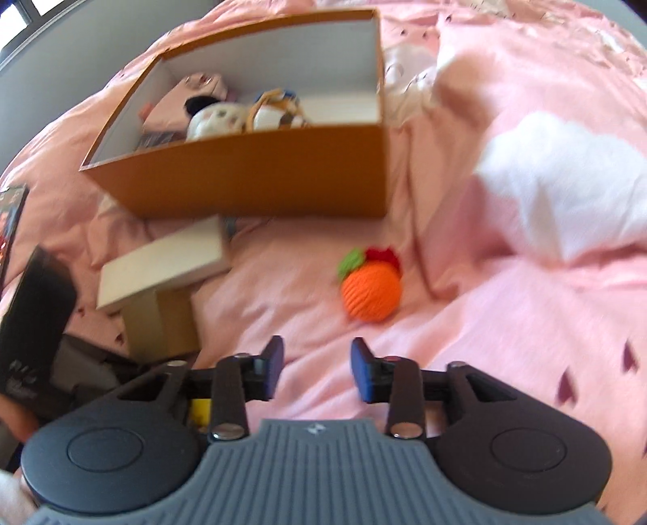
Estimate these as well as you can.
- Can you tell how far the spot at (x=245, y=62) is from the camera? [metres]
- ~0.324 m
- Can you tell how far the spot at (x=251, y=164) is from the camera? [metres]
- ~0.217 m
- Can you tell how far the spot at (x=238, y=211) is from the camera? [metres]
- ~0.287 m
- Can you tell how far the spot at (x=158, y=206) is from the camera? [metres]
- ~0.290 m
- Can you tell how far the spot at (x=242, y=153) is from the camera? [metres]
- ~0.205 m
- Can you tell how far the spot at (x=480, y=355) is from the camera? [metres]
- ~0.121 m
